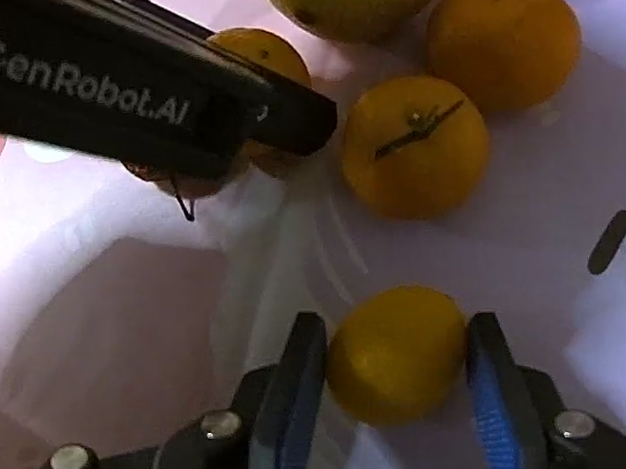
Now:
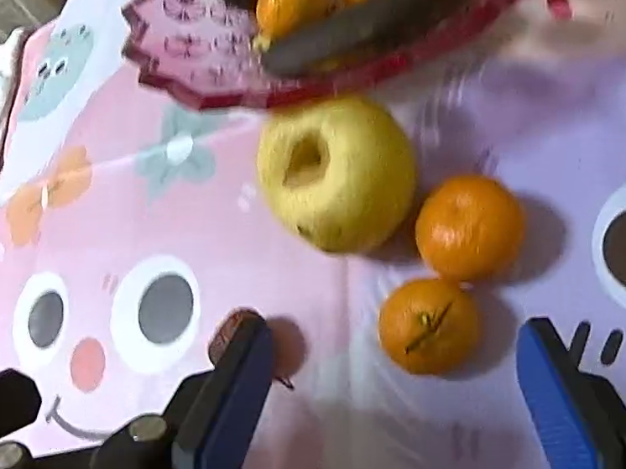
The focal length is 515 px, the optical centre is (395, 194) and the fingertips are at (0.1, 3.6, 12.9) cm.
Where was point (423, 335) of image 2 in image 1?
[406, 138]
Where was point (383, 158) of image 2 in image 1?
out of view
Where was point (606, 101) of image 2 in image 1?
out of view
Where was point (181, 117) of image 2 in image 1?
out of view
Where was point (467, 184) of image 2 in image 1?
out of view
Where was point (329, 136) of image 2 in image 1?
out of view
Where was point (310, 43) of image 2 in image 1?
out of view
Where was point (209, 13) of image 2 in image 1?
out of view
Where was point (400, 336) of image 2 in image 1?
[373, 130]
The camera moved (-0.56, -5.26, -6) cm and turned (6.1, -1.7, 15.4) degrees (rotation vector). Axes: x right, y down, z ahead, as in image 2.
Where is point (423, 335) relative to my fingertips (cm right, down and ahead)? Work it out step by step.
Match in image 1: (406, 138)
Lens distortion: small
Without the rotation = (406, 138) rotated by (-6.1, 1.7, -15.4) degrees = (413, 189)
Parallax in y = 189 - 335 = -146 px
Pixels from centre = 189 - 194 = -5 px
Depth = (focal length · move down - pixels from centre · move ahead) / parallax = (515 · (-5.26) - (-5) · (-6)) / (-146) = (-2708.9 - 30) / (-146) = -2738.9 / (-146) = 18.8 cm
Right of the camera ≈ 1.1 cm
Down from the camera ≈ 5.3 cm
Offset = (right, down, depth) - fingertips = (1.1, 5.3, 18.8) - (0.1, 3.6, 12.9) = (1.0, 1.7, 5.9) cm
If I closed now, would that point be between the fingertips? no
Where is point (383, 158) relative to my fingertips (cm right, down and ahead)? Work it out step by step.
Match in image 1: out of view, so can't triangulate
Depth ≈ 20.1 cm
Right of the camera = (x - centre x) · depth / focal length = (383 - 395) · 20.1 / 515 = -0.5 cm
Down from the camera = (y - centre y) · depth / focal length = (158 - 194) · 20.1 / 515 = -1.4 cm
Offset = (right, down, depth) - fingertips = (-0.5, -1.4, 20.1) - (0.1, 3.6, 12.9) = (-0.6, -5.0, 7.2) cm
If I closed now, would that point be between the fingertips? no
